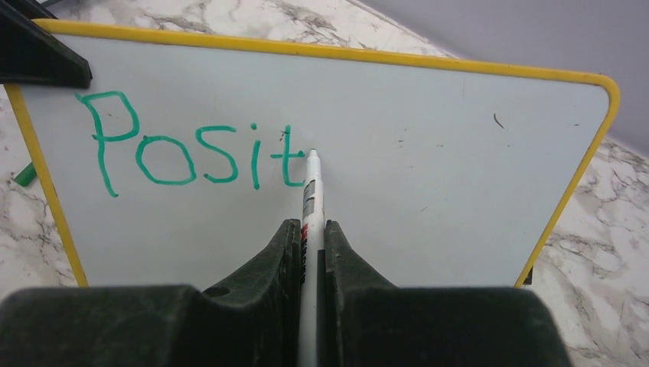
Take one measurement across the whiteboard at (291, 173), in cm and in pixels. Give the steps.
Physical span ≈ 35.5 cm
Opposite edges: (29, 148), (566, 200)
Span in pixels = √((566 - 29)² + (200 - 148)²) = 540 px
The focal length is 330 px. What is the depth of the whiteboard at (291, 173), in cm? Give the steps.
Distance = focal length · physical span / span in pixels = 330 · 35.5 / 540 = 21.7 cm
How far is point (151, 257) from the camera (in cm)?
22.4
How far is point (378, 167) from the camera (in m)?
0.22
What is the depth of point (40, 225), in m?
0.34
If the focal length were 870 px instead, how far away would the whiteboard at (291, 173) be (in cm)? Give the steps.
Distance = focal length · physical span / span in pixels = 870 · 35.5 / 540 = 57.2 cm
